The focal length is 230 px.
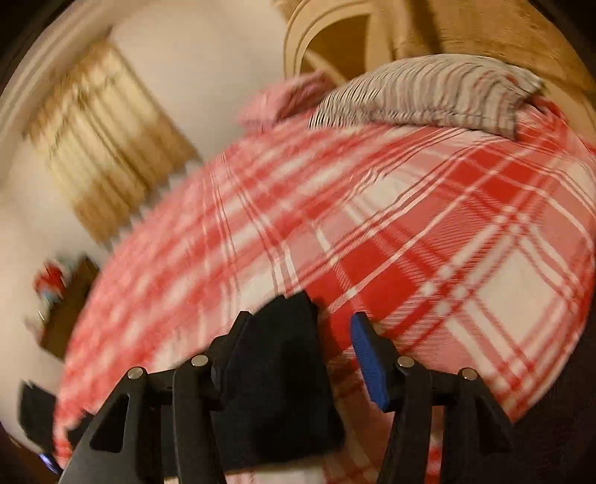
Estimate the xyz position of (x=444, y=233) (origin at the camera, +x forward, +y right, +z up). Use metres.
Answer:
(0.138, 0.102, 0.015)

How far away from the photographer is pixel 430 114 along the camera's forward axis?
0.283 m

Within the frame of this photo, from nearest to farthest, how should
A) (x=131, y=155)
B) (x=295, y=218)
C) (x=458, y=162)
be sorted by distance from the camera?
(x=458, y=162) → (x=295, y=218) → (x=131, y=155)

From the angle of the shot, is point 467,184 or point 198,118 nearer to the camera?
point 467,184

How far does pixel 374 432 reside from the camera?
0.085 m

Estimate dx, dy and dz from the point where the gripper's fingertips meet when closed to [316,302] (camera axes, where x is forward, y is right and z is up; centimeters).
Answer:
(4.1, 1.1, 0.1)

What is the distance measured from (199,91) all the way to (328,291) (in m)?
2.277

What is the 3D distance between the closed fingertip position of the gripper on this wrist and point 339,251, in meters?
0.084

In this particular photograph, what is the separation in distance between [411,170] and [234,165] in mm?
703

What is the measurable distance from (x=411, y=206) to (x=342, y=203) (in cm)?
8.8

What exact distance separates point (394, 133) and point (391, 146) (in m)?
0.075

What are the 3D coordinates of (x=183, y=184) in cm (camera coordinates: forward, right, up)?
(120.6, -70.6, 43.0)

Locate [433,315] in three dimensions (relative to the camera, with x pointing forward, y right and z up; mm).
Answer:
(109, 74, -33)

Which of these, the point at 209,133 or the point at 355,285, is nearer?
the point at 355,285

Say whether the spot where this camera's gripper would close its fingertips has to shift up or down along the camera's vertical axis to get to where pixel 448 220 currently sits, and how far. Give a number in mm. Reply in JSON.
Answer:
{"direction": "up", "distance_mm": 63}

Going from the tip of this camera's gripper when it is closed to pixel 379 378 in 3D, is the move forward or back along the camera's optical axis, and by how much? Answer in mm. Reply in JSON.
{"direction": "back", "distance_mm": 59}

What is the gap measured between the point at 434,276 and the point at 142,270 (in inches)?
28.66

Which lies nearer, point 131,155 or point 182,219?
point 182,219

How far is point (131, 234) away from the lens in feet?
3.920

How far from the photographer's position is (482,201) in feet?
0.424

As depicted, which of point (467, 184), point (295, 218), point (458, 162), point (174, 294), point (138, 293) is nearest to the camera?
point (467, 184)

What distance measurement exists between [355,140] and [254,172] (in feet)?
0.944

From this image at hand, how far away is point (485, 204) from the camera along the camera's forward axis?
12.6cm

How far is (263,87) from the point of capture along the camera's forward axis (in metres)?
1.742

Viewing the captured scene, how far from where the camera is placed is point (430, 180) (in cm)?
18.6

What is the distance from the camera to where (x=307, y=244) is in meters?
0.233

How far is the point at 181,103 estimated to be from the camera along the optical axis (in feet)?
5.061
